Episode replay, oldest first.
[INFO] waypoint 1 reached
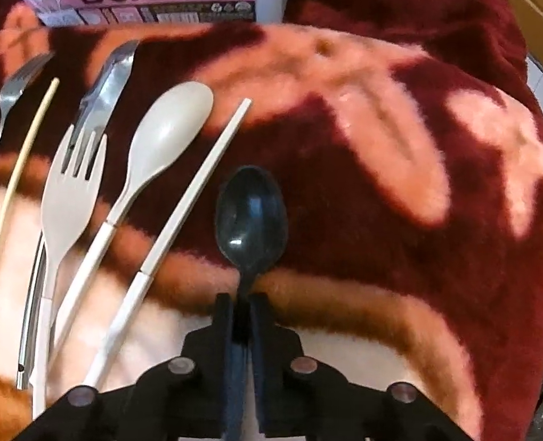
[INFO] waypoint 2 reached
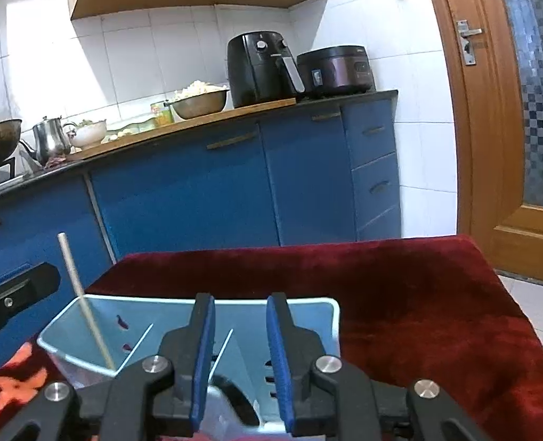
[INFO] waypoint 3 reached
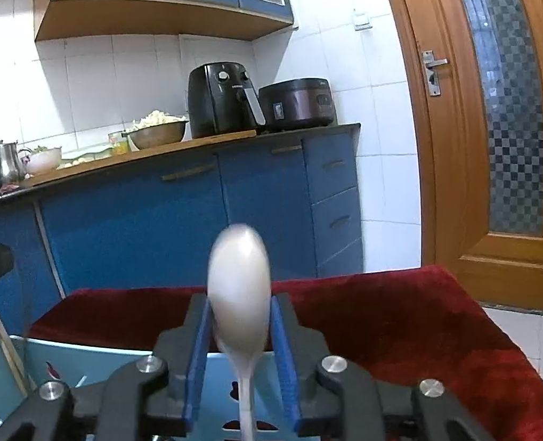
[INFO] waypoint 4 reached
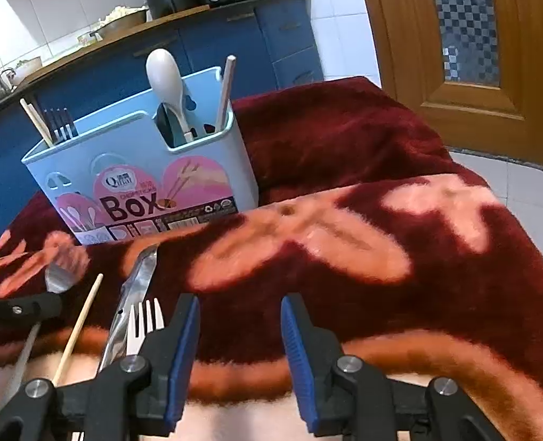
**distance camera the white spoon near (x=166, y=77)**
About 23.8 cm.

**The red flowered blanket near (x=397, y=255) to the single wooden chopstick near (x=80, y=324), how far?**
About 20.9 cm.

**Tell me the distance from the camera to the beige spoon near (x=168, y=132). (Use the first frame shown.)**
About 13.6 cm.

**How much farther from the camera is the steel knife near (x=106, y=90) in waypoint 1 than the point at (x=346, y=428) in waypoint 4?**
8.3 cm.

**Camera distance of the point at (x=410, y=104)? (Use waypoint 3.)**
About 118.3 cm.

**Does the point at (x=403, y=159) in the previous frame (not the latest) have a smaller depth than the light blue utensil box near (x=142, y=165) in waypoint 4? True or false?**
False.

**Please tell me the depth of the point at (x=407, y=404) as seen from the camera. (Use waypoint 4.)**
About 7.0 cm.

